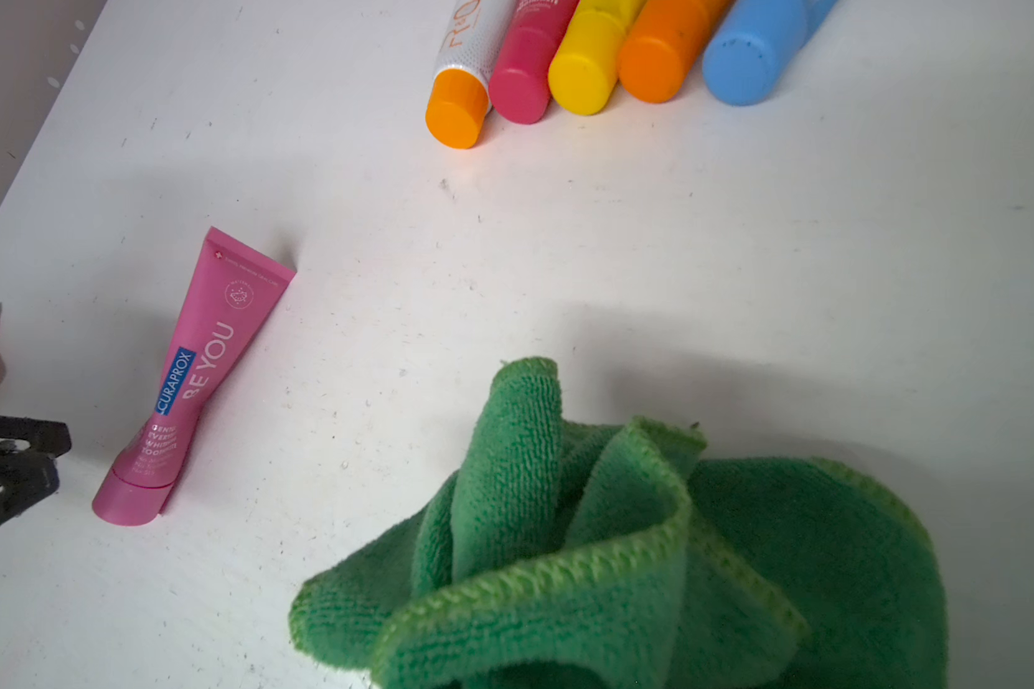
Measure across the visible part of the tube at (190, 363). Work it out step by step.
Actual size ≈ 14.0 cm
Opposite edges: (104, 519), (253, 250)
Size in the image = √((253 - 104)² + (519 - 250)²) = 308 px
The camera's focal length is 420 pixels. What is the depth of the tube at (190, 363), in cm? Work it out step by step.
Distance = focal length × actual size / size in the image = 420 × 14.0 / 308 = 19.1 cm
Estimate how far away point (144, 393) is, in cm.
23.5
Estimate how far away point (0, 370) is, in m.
0.315
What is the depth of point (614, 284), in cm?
14.7
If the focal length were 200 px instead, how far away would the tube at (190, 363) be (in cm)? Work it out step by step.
Distance = focal length × actual size / size in the image = 200 × 14.0 / 308 = 9.1 cm
